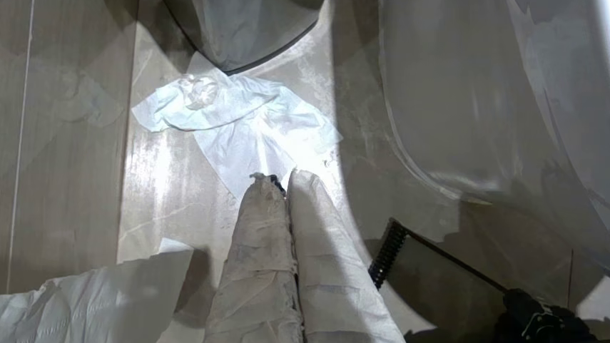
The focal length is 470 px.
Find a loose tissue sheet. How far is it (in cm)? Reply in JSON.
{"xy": [240, 118], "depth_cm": 61.8}
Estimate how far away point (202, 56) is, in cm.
60.4
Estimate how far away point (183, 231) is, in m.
0.619
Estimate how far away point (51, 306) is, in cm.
19.9
